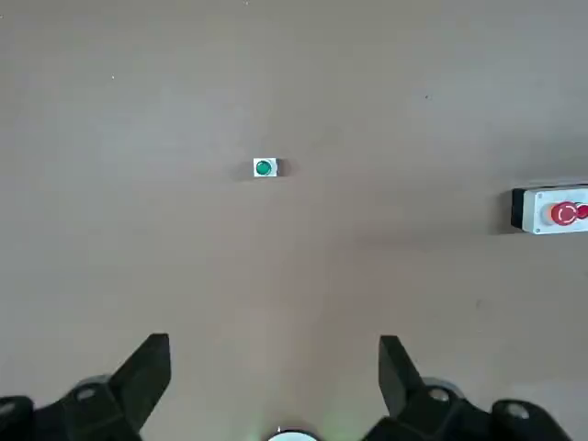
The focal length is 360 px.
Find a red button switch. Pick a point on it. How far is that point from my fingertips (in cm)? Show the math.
Where the fingertips would meet: at (276, 341), depth ≈ 15.6 cm
Red button switch: at (564, 213), depth ≈ 57.6 cm
Forward = object depth - fingertip depth = 57.6 - 15.6 = 42.0 cm
Right of the fingertips ≈ 44.7 cm
Down from the fingertips ≈ -7.0 cm
Total distance = sqrt(forward^2 + right^2 + down^2) = sqrt(42.0^2 + 44.7^2 + (-7.0)^2) = 61.7 cm
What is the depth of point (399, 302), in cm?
67.2
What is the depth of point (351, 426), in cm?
72.2
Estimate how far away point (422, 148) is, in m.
0.619
